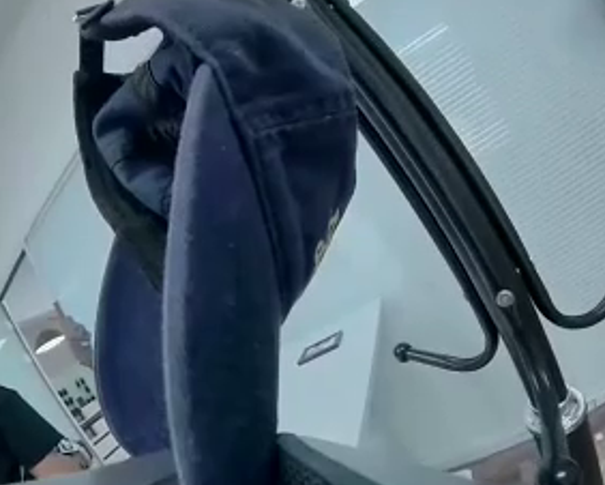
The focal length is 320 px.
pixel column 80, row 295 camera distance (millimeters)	1592
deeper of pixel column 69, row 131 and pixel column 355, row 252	pixel column 69, row 131
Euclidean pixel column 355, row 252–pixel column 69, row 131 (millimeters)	1508
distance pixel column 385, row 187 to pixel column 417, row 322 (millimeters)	496
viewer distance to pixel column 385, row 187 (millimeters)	1126
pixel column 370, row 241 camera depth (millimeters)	1153
